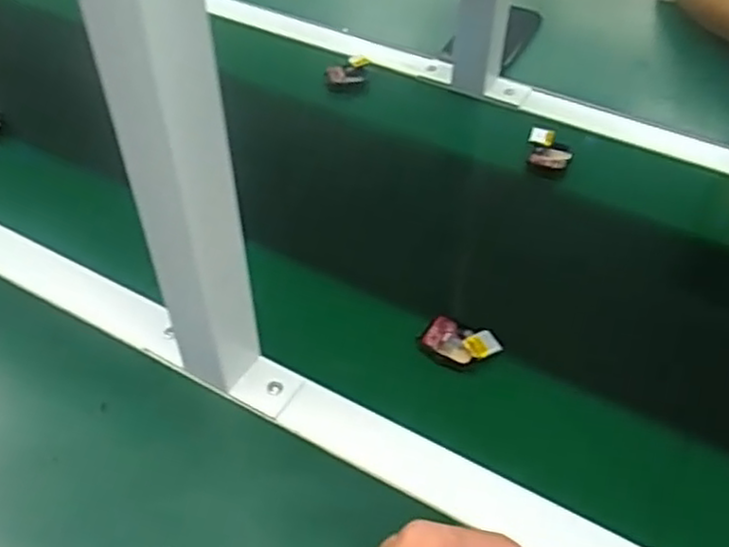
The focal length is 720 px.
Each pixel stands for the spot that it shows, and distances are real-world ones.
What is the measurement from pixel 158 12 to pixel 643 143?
0.554 m

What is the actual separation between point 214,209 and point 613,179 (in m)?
0.462

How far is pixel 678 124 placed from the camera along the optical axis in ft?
2.598

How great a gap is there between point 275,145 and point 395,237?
7.16 inches

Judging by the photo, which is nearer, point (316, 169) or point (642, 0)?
point (316, 169)

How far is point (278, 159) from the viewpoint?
2.694 feet

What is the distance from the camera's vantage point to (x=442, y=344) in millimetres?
535

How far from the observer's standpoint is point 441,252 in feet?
2.963

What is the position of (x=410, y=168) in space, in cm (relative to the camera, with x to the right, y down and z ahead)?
(5.4, -12.2, 84.6)

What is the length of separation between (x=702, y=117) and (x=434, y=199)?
0.311 m

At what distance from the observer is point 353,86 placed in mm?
799

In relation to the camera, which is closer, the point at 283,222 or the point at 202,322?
the point at 202,322

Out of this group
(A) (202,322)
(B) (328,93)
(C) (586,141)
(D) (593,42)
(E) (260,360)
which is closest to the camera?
(A) (202,322)

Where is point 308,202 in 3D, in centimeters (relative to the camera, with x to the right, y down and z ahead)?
(-6.6, -8.4, 84.9)

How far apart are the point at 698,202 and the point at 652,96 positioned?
8.51 inches

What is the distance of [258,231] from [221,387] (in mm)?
371

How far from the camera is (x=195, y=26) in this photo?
1.110 ft

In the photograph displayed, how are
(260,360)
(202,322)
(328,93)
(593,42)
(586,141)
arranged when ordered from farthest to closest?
1. (593,42)
2. (328,93)
3. (586,141)
4. (260,360)
5. (202,322)

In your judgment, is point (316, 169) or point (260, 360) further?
point (316, 169)

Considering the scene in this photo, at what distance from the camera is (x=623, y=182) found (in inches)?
28.17

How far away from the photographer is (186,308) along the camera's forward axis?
17.76 inches

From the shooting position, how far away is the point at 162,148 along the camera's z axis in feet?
1.166

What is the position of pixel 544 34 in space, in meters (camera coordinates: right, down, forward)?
(0.219, -0.290, 0.878)
